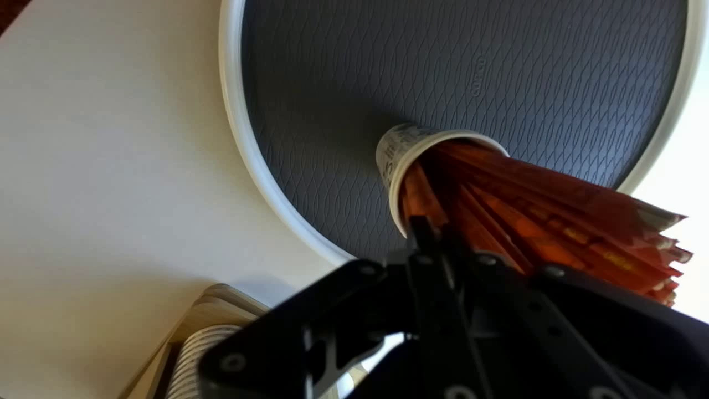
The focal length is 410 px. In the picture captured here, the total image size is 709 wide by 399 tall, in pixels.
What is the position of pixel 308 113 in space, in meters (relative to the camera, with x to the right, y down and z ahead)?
(-0.043, -0.078, 0.361)

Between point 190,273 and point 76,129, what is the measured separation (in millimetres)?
167

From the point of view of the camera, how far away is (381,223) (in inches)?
15.96

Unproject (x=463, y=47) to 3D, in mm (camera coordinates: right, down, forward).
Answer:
(95, -137, 362)

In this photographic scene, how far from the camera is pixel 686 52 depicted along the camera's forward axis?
39.6cm

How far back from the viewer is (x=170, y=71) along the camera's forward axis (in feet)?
1.14

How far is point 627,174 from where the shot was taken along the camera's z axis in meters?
0.43

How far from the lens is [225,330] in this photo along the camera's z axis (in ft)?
1.31

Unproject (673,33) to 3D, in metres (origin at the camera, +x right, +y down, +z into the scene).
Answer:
(0.300, -0.159, 0.387)

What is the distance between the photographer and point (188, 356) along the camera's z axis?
376mm

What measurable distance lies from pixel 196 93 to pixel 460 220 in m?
0.27

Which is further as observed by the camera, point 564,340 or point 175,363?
point 175,363

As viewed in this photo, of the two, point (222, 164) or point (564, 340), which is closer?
point (564, 340)

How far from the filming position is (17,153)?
351mm

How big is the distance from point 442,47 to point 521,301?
1.010ft

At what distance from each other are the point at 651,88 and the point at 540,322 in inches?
16.69

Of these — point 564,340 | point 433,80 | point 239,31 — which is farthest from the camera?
point 433,80

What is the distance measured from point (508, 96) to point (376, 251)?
0.644 ft

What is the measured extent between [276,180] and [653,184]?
42.7cm

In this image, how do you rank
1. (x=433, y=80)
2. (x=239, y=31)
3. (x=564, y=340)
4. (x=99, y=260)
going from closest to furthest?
(x=564, y=340) → (x=239, y=31) → (x=433, y=80) → (x=99, y=260)

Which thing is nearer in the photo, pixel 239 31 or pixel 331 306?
pixel 331 306

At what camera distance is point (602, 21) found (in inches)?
14.67

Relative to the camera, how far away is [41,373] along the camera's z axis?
0.43 m
